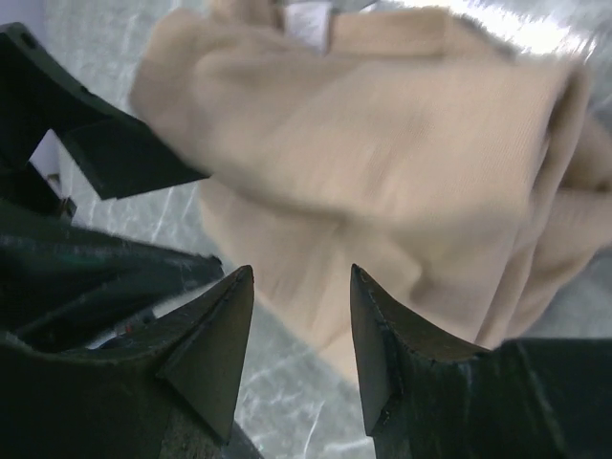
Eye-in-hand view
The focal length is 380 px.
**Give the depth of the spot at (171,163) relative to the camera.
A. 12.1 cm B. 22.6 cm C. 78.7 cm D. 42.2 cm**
B

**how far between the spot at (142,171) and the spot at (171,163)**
1.9 cm

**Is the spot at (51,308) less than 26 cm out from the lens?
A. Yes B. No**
A

